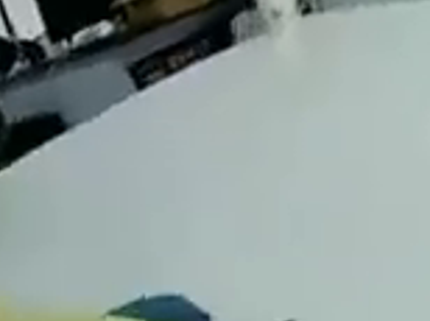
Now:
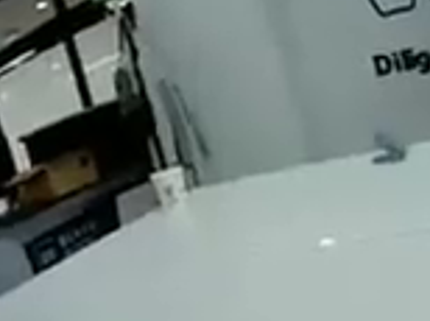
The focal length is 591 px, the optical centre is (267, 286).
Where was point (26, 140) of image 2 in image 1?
out of view
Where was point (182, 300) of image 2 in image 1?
[260, 155]
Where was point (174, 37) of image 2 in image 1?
out of view
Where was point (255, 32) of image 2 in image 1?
out of view
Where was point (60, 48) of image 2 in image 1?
out of view
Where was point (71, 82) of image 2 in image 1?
out of view
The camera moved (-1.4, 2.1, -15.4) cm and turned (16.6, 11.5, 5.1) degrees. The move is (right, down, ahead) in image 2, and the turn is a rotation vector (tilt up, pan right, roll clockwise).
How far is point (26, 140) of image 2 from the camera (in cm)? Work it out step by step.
Same point in image 1: out of view, so can't triangulate
Estimated depth ≈ 377.1 cm
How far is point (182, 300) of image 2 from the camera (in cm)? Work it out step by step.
Same point in image 1: (260, 155)
Lens distortion: small
With the camera's turn undone = (260, 155) rotated by (-16.6, -11.5, -5.1) degrees = (136, 334)
Disparity in x = 136 - 182 = -46 px
Pixels from centre = 136 - 267 = -131 px
Depth = (focal length · move right - pixels from centre · move ahead) / disparity = (591 · (-1.4) - (-131) · (-15.4)) / (-46) = (-827.4 - 2017.4) / (-46) = -2844.8 / (-46) = 61.8 cm
